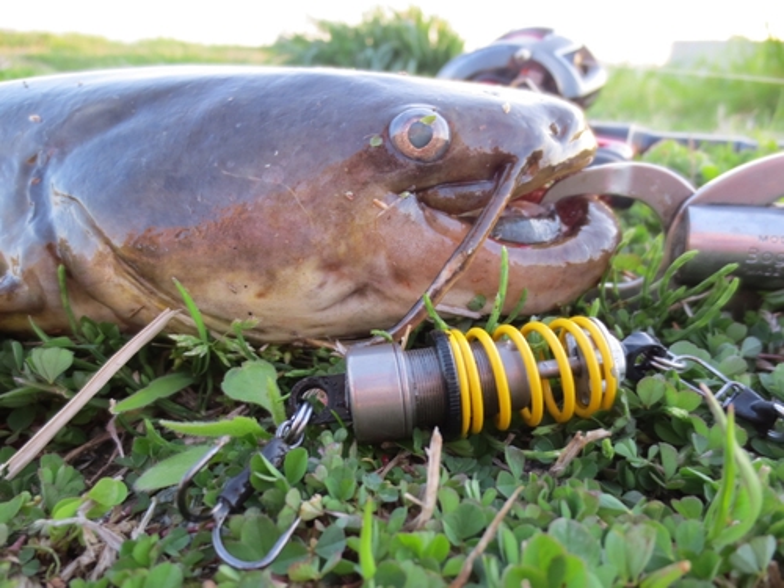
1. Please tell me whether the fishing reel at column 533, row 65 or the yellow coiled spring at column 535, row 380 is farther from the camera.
the fishing reel
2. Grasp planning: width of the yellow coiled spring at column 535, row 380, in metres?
approx. 0.02 meters
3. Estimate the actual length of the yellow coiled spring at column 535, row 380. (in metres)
approx. 0.03 meters
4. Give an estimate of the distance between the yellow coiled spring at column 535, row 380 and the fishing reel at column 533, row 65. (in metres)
approx. 0.23 meters
